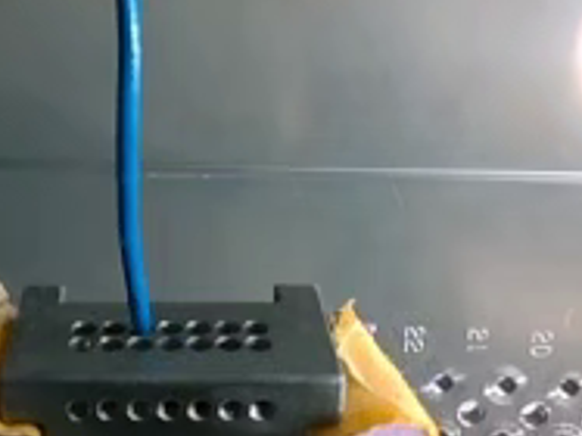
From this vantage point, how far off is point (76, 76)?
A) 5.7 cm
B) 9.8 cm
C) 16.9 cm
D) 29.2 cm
D)
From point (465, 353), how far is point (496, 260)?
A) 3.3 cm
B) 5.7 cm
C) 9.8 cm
A)
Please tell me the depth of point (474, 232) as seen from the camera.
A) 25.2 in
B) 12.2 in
B)
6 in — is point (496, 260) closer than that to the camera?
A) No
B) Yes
A)
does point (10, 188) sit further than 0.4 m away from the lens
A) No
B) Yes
A)
